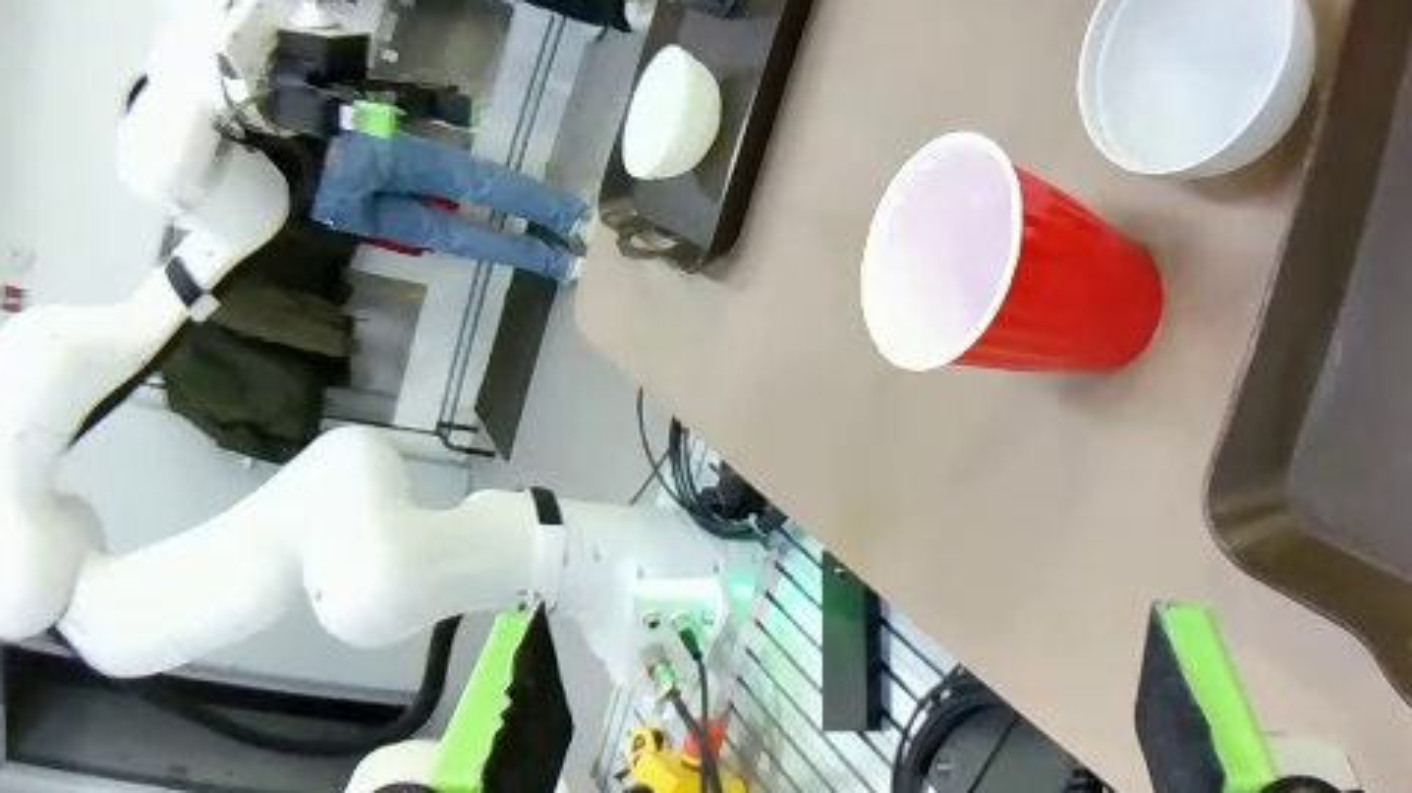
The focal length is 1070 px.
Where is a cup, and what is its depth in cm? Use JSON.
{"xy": [971, 207], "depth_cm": 44.8}
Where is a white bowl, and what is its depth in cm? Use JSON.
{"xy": [1198, 39], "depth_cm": 45.9}
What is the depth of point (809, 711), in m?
0.86
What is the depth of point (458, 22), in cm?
397.2
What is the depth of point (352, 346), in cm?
397.7
